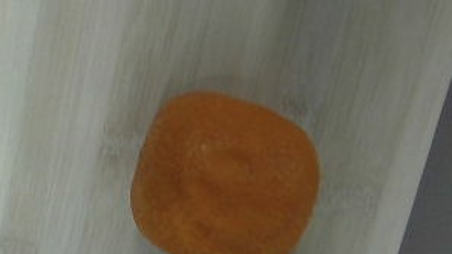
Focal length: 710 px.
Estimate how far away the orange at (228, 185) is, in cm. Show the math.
Actual size ≈ 6.9 cm
Endpoints: (140, 156), (311, 213)
Size in the image = √((311 - 140)² + (213 - 156)²) = 180 px
Depth = focal length · actual size / size in the image = 710 · 6.9 / 180 = 27.2 cm
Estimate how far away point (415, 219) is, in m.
0.348
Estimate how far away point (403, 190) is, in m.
0.336
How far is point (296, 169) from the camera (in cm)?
26.6
